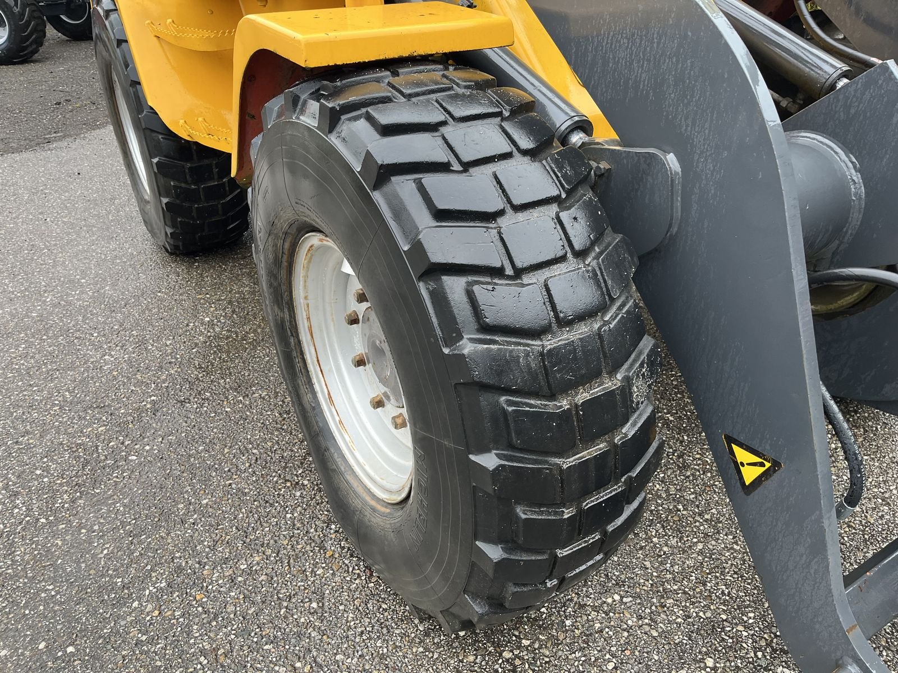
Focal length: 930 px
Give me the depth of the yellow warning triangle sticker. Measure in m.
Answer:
1.57 meters.
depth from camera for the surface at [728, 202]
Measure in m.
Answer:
1.48 meters.
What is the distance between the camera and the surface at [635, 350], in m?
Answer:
1.51 meters.
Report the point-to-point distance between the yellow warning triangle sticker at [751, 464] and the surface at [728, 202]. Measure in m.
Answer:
0.44 meters.
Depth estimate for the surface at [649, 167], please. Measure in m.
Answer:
1.57 meters.
